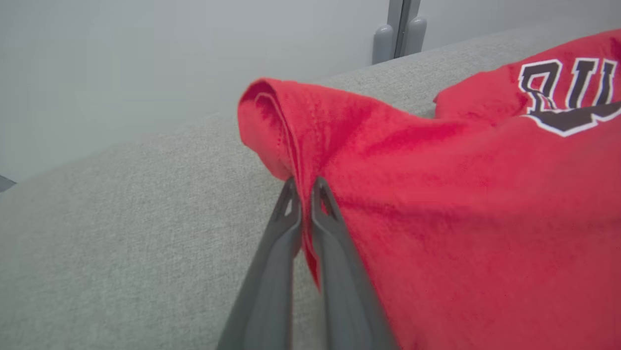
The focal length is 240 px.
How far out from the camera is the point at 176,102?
518 mm

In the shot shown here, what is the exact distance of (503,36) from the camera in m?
0.240

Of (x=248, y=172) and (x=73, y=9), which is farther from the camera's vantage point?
(x=73, y=9)

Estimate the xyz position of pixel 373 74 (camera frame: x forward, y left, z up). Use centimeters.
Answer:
(23.9, -6.2, 10.0)

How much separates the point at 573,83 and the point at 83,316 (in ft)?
1.144

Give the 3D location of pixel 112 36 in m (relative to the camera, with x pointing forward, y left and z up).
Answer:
(0.390, 0.335, 0.233)

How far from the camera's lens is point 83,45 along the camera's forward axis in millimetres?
391

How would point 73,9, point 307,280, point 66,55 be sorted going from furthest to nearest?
point 66,55, point 73,9, point 307,280

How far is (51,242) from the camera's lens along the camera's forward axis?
7.40 inches

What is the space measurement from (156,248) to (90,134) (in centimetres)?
57.0

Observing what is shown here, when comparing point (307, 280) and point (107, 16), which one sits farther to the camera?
point (107, 16)

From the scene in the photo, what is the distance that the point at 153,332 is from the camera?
0.134m

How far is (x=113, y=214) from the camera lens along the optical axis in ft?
0.623

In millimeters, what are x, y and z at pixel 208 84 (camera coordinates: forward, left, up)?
(499, 213, 187)

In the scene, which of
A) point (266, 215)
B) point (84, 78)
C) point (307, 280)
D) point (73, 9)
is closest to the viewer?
point (307, 280)

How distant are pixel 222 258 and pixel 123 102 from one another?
52.2 cm

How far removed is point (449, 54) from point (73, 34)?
1.831 feet

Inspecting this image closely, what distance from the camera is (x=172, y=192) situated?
19.0 cm

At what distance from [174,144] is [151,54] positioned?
317 mm

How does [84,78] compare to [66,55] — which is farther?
[84,78]

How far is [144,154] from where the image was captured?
0.228 meters

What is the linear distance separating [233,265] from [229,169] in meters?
0.076

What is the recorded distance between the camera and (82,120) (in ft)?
1.670
